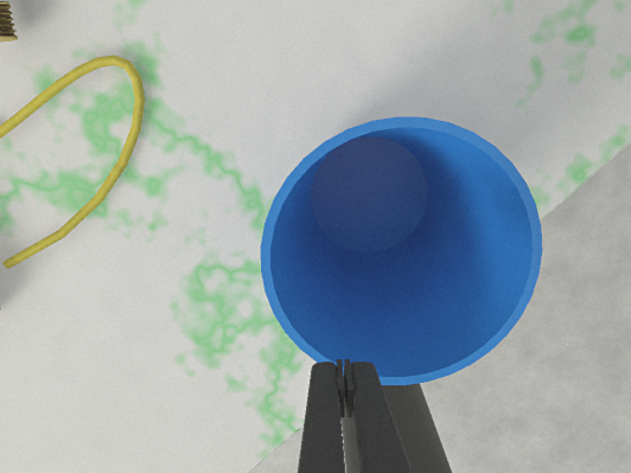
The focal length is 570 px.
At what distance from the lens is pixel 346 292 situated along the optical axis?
0.228 meters

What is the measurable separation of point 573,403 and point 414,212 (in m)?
0.965

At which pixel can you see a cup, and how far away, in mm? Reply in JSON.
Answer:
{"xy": [401, 249], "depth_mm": 261}

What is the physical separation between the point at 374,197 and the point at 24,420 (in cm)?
21.1

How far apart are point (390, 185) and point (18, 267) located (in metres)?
0.179

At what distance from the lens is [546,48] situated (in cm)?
24.8

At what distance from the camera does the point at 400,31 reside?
0.803 feet

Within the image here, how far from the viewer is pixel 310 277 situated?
215 mm

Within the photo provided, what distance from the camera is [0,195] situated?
262mm

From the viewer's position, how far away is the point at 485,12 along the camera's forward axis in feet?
0.798

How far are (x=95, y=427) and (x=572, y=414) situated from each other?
100.2cm

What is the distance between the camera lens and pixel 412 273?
240 mm

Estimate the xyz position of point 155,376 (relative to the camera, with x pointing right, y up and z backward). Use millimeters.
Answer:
(-80, -70, -289)

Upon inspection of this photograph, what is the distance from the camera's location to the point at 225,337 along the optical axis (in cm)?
28.3

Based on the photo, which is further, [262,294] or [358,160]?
[262,294]

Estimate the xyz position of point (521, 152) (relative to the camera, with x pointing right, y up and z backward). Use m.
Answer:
(0.094, 0.038, -0.260)
